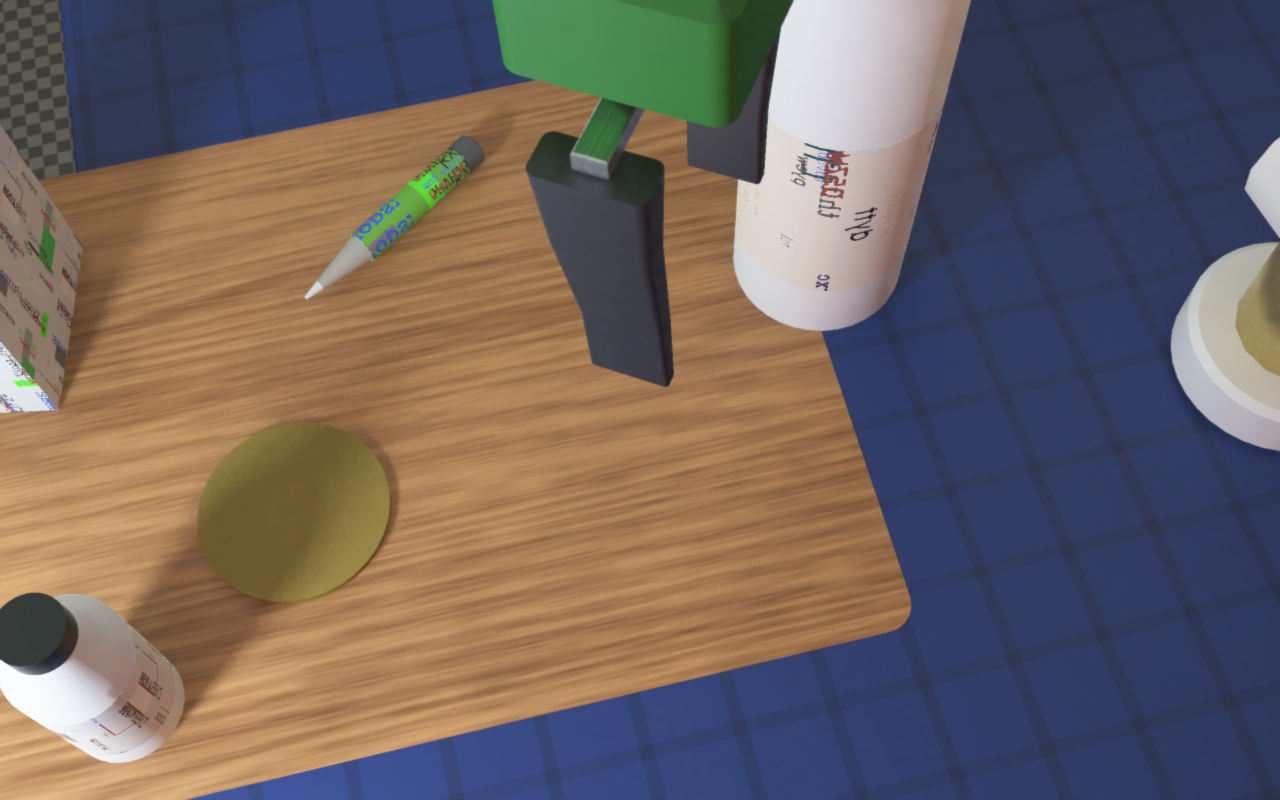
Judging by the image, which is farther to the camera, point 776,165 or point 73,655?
point 776,165

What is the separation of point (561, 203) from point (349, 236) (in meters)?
0.469

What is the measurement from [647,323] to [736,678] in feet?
1.112

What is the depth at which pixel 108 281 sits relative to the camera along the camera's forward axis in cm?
77.7

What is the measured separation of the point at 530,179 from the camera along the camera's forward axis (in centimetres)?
32.3

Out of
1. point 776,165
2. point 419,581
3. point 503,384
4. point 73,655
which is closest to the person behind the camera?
point 73,655

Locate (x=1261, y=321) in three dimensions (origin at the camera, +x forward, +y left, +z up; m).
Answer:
(0.684, -0.290, 0.037)

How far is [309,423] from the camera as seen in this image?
733 mm

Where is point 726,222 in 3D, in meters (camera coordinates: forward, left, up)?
(0.785, -0.046, 0.095)

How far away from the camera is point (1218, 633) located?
679mm

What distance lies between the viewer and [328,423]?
737mm

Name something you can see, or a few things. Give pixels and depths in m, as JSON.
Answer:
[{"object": "bottle", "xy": [87, 675], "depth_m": 0.589}, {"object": "marker", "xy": [403, 210], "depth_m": 0.773}]

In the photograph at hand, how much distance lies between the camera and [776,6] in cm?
31.5

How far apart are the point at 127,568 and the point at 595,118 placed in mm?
474

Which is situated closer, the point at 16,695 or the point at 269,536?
the point at 16,695

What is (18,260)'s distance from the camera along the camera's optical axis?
70.3 cm

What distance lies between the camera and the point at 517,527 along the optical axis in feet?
2.329

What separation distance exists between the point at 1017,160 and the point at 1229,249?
0.120m
